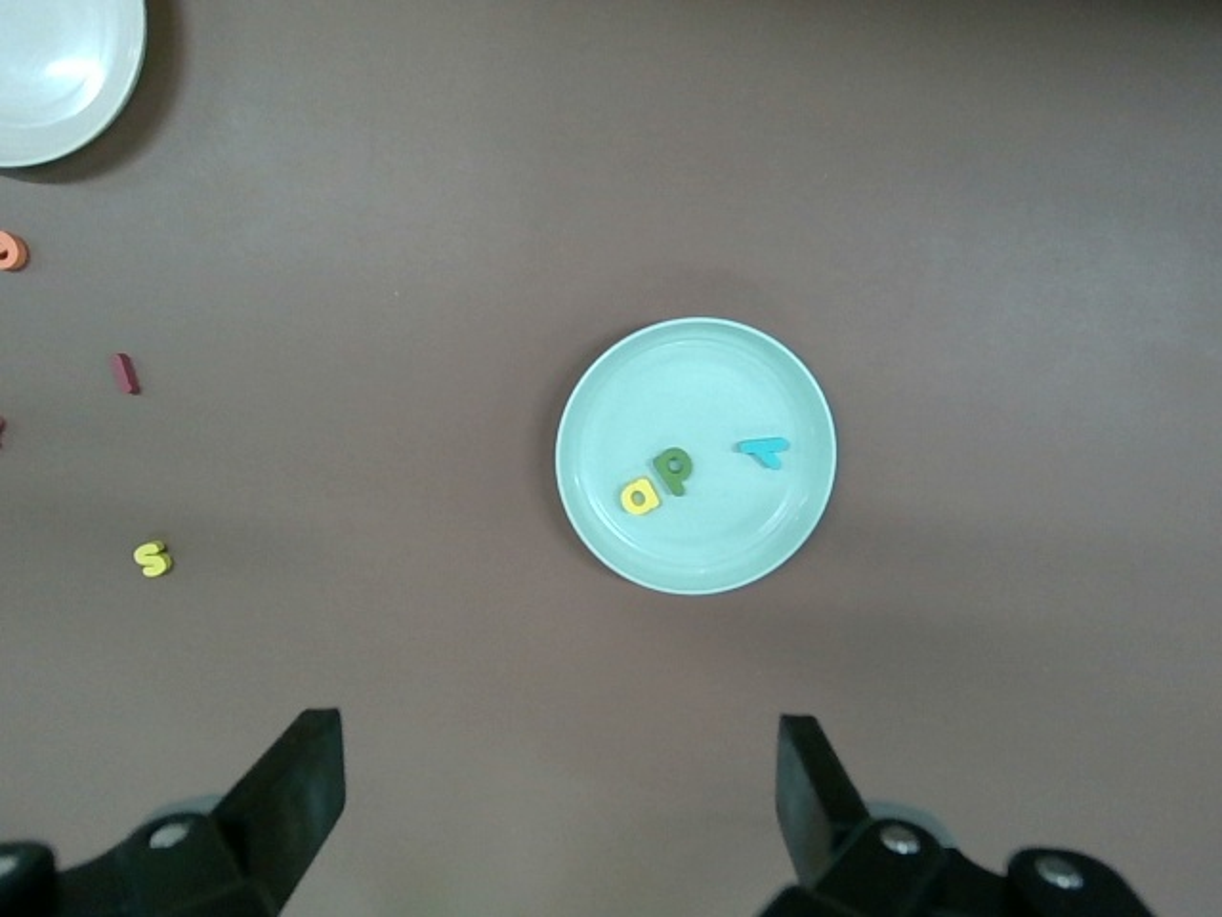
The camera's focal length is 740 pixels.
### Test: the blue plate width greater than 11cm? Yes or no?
yes

